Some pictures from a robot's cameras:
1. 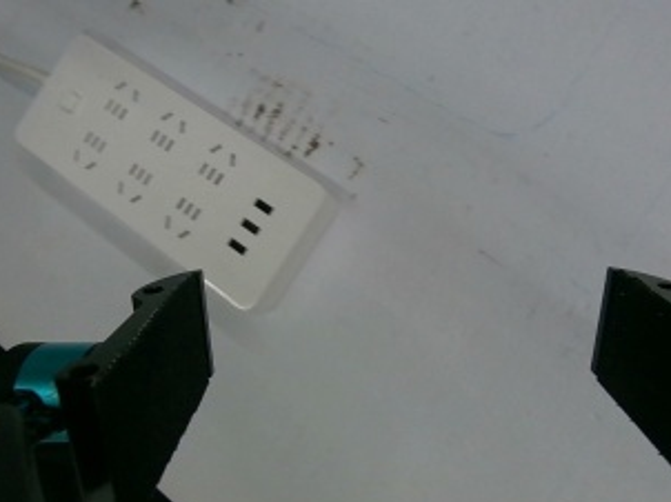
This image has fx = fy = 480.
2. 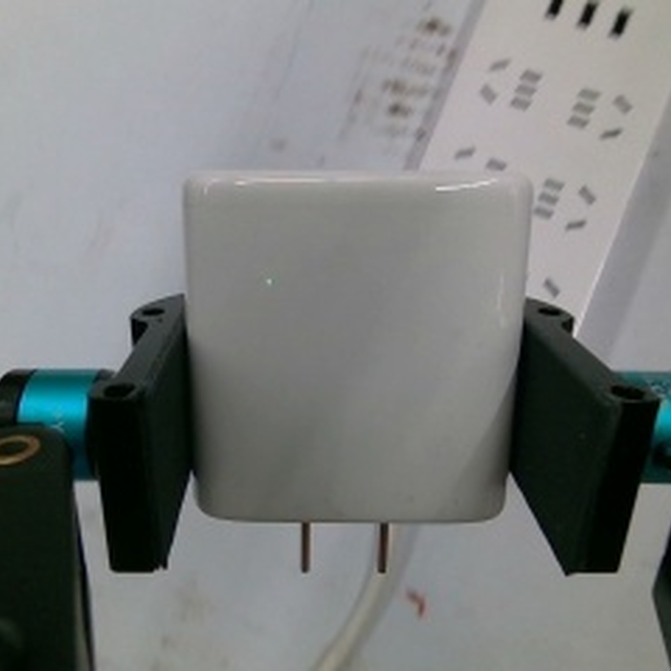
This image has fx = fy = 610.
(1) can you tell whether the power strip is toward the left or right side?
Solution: Right
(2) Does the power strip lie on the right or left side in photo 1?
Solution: Left
